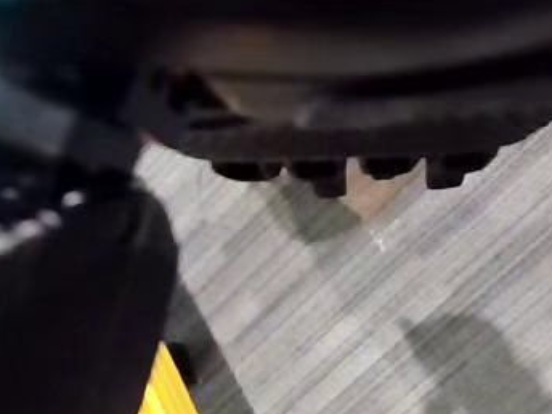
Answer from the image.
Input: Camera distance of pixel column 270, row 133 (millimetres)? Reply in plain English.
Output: Pixel column 270, row 133 lies at roughly 63 mm from the camera.
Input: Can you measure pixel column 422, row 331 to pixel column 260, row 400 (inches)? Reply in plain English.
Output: The estimated distance from pixel column 260, row 400 to pixel column 422, row 331 is 10.1 in.
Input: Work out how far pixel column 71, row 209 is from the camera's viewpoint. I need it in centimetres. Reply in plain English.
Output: Pixel column 71, row 209 has a depth from the camera of 5.0 cm.
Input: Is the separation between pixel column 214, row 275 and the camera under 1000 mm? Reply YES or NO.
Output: YES
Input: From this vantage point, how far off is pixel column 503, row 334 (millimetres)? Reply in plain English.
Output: Pixel column 503, row 334 is at a depth of 555 mm.
